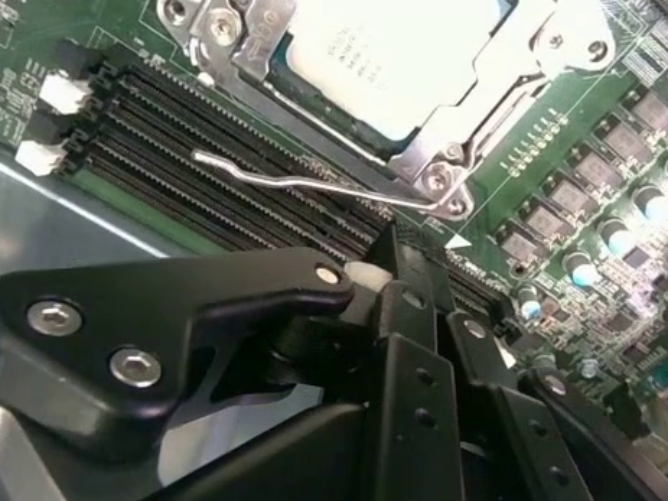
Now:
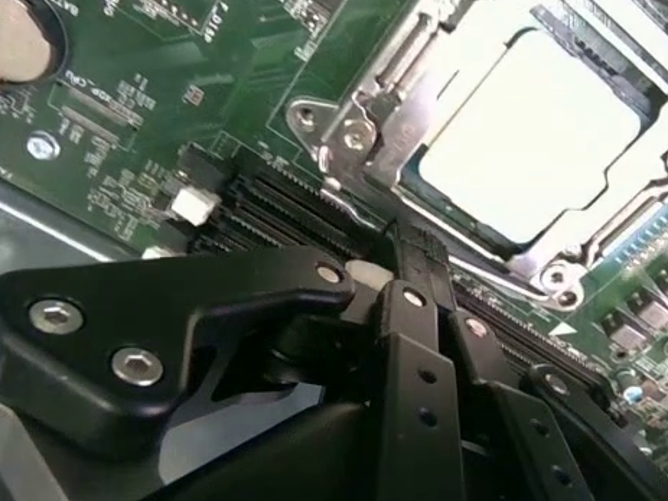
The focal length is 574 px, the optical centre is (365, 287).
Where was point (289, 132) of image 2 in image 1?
[162, 27]
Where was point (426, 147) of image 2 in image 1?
[291, 36]
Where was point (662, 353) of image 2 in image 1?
[561, 268]
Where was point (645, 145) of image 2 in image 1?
[509, 33]
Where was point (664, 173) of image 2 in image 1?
[536, 69]
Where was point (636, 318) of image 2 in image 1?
[527, 227]
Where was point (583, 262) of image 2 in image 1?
[465, 164]
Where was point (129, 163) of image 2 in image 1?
[9, 62]
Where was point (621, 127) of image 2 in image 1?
[481, 14]
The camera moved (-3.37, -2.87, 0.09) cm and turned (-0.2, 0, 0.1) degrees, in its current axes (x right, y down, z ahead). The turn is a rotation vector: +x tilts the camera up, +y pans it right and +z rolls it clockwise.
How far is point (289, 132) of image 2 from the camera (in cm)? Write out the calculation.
Same point in image 1: (162, 27)
Lens distortion: small
Corrected for the turn = (162, 27) rotated by (0.2, 0, -0.1) degrees = (161, 25)
Disparity in x = 161 - 289 = -128 px
Pixels from centre = 161 - 365 = -204 px
Depth = (focal length · move right - pixels from centre · move ahead) / disparity = (574 · (-3.37) - (-204) · 0.09) / (-128) = (-1934.38 - (-18.36)) / (-128) = -1916.02 / (-128) = 15.0 cm
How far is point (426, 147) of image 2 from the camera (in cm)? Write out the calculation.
Same point in image 1: (291, 36)
Lens distortion: small
Corrected for the turn = (291, 36) rotated by (0.2, 0, -0.1) degrees = (290, 34)
Disparity in x = 290 - 426 = -136 px
Pixels from centre = 290 - 365 = -75 px
Depth = (focal length · move right - pixels from centre · move ahead) / disparity = (574 · (-3.37) - (-75) · 0.09) / (-136) = (-1934.38 - (-6.75)) / (-136) = -1927.63 / (-136) = 14.2 cm
